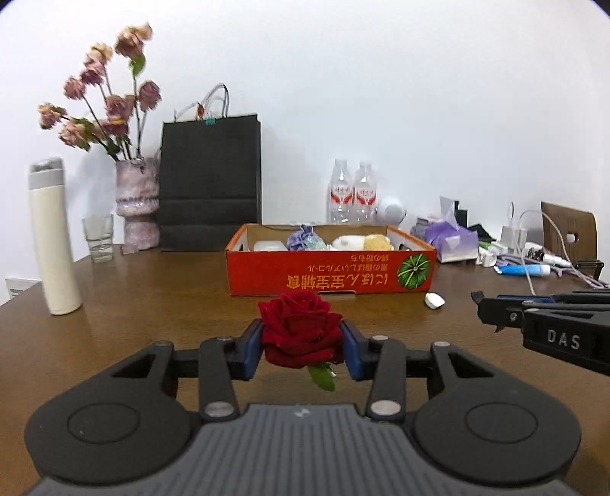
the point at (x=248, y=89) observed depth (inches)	26
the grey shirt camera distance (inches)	not in the image
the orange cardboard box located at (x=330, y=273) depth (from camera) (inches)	16
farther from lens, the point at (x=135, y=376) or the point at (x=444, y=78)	point at (x=444, y=78)
